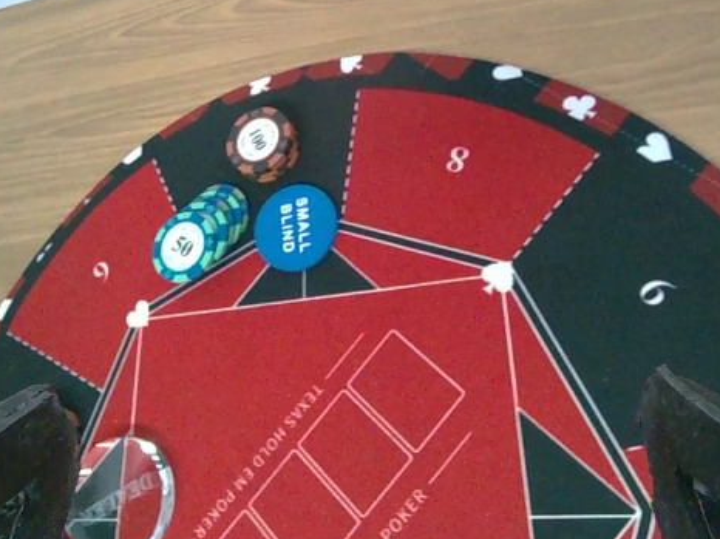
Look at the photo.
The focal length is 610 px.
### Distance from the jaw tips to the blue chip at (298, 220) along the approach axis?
Approx. 22 cm

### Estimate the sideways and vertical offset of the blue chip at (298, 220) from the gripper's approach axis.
Left 3 cm; down 8 cm

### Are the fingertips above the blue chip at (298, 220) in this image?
No

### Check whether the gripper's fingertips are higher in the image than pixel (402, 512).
Yes

